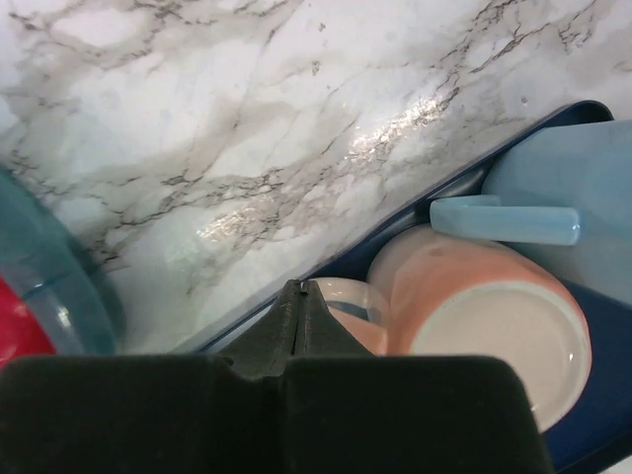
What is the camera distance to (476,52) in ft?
0.697

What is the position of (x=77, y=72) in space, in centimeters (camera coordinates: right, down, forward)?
(-13.7, -9.5, 21.8)

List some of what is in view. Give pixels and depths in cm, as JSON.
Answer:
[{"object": "light blue cup", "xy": [563, 178], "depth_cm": 16.0}]

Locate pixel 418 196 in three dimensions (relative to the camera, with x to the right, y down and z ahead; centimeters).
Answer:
(5.8, -2.5, 22.8)

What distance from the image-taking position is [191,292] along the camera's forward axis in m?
0.242

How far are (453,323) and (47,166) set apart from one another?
0.787 feet

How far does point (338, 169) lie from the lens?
22.6 cm

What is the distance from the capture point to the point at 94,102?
221mm

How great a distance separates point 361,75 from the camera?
8.49 inches

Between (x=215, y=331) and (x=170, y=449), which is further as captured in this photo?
(x=215, y=331)

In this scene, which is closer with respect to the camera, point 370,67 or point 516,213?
point 516,213

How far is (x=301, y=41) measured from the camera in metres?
0.212

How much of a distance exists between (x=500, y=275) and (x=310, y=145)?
12.6 cm

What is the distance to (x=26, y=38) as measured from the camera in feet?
0.704

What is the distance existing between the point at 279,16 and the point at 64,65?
0.125m

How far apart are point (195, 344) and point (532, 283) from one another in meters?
0.197

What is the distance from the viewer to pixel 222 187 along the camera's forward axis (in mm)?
229
